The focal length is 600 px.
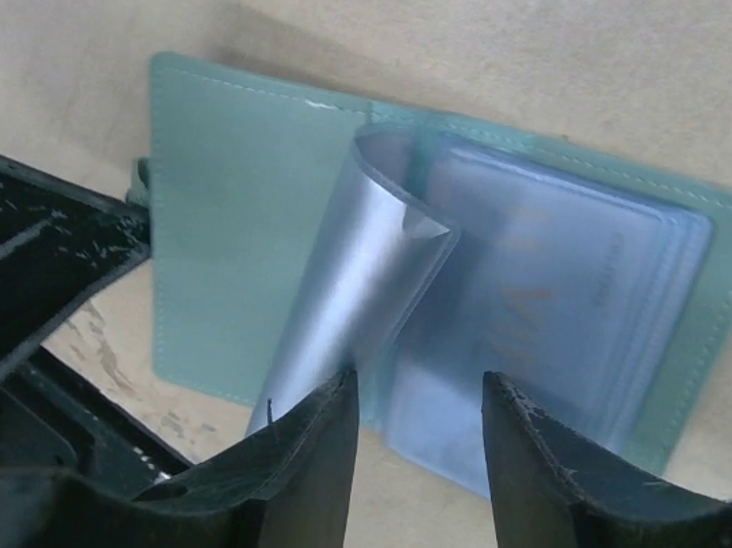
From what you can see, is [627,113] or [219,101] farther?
[219,101]

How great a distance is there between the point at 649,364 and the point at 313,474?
92mm

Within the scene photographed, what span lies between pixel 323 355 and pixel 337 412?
1.61 inches

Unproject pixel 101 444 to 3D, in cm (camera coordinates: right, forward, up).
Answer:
(-11.8, 27.7, -7.6)

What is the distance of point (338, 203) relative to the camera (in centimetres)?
14.9

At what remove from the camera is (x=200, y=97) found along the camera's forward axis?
0.535ft

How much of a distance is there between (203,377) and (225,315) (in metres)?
0.03

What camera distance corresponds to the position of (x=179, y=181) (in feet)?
0.57

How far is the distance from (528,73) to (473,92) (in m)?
0.01

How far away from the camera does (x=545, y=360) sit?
0.479 feet

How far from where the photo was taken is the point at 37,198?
0.15 m

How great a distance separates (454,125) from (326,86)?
0.132 feet

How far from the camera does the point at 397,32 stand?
0.15 m

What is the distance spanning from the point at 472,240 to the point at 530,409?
2.03 inches

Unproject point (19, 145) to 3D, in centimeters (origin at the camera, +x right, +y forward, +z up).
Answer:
(-13.4, 24.6, 5.0)

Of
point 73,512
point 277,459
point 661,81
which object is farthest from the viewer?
point 661,81

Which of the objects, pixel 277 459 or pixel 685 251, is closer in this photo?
pixel 277 459

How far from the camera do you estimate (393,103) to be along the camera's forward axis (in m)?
0.16

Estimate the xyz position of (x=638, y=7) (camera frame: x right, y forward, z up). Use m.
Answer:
(0.060, 0.126, 0.058)

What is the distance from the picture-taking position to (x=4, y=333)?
5.84 inches

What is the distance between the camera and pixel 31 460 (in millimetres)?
297

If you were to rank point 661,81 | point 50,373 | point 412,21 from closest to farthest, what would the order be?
point 661,81 < point 412,21 < point 50,373
